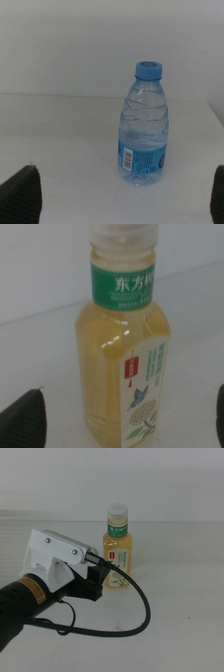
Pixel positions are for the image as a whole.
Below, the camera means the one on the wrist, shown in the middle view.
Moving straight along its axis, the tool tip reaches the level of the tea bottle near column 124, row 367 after 68 mm.
